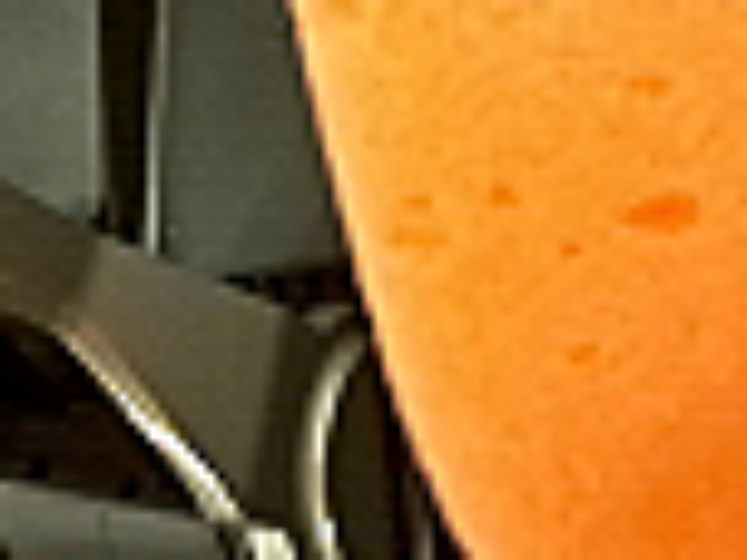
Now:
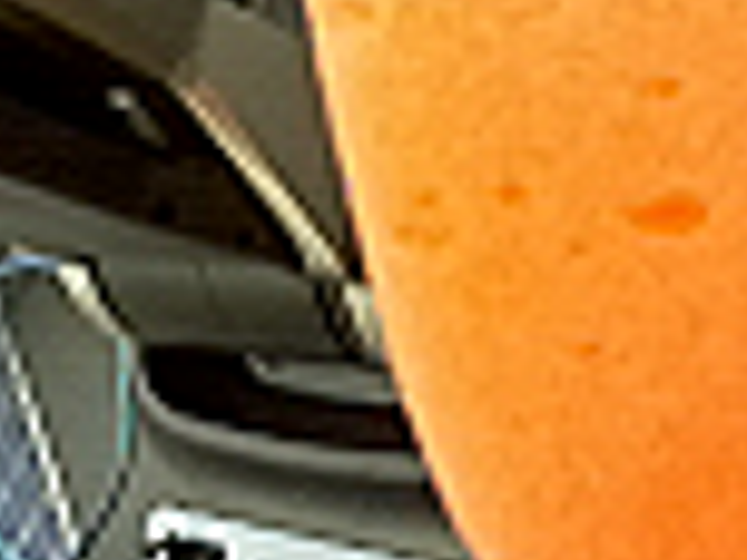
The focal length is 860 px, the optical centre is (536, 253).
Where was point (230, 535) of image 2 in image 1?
out of view
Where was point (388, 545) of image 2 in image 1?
out of view
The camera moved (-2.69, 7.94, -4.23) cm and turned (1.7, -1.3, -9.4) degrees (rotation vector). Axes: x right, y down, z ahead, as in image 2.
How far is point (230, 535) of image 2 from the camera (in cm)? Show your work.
Same point in image 1: out of view, so can't triangulate
Depth ≈ 45.2 cm
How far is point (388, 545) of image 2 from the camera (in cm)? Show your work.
Same point in image 1: out of view, so can't triangulate
Depth ≈ 42.1 cm
